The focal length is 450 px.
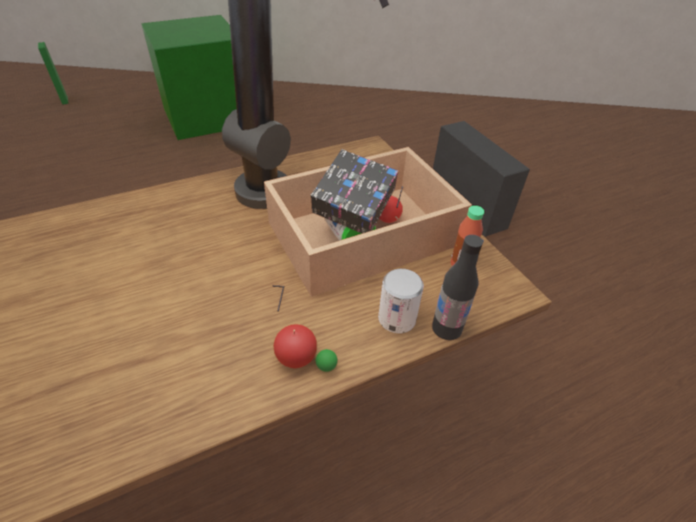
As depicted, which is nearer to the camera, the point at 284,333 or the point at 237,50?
the point at 284,333

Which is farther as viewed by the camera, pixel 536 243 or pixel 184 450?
pixel 536 243

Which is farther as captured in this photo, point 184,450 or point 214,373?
point 214,373

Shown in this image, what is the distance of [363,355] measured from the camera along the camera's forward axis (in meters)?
0.834

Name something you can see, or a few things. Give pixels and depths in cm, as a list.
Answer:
- bottle (458, 291): 76.9 cm
- ball (326, 360): 78.1 cm
- can (400, 300): 80.0 cm
- box (354, 191): 93.3 cm

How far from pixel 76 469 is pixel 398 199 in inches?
31.49

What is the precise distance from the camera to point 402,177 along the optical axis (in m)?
1.181

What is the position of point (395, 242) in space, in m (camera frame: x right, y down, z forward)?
(0.099, -0.039, 0.940)

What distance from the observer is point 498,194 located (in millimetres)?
2031

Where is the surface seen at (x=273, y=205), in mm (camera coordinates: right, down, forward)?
(-165, -122, 996)

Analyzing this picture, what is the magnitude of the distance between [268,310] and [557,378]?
1248 millimetres

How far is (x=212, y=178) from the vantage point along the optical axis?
122.0 centimetres

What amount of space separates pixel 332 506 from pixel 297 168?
3.257 ft

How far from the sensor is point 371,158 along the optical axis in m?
1.094

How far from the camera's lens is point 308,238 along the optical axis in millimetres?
1055

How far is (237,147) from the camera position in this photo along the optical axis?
1044 millimetres

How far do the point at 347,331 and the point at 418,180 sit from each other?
0.451 metres

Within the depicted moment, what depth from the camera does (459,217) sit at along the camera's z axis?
38.84 inches
